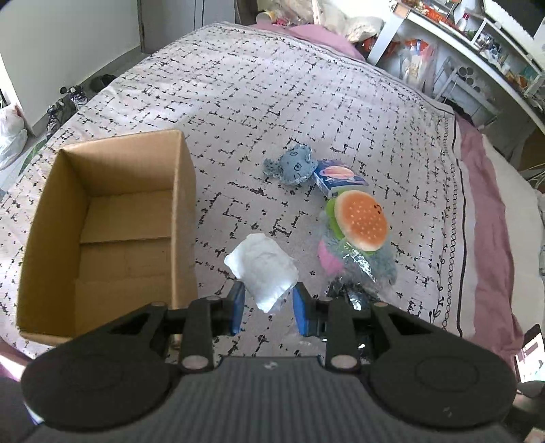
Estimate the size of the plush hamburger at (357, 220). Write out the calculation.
True size ≈ 5.8 cm
Opposite edges: (341, 193), (375, 250)
Apparent size = √((375 - 341)² + (250 - 193)²) = 66 px
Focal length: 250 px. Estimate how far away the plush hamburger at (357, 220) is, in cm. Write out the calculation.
Depth = focal length · true size / apparent size = 250 · 5.8 / 66 = 22.0 cm
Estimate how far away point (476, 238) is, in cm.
34.4
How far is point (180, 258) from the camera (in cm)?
18.4
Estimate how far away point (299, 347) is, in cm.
22.9
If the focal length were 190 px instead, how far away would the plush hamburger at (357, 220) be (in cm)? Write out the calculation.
Depth = focal length · true size / apparent size = 190 · 5.8 / 66 = 16.7 cm
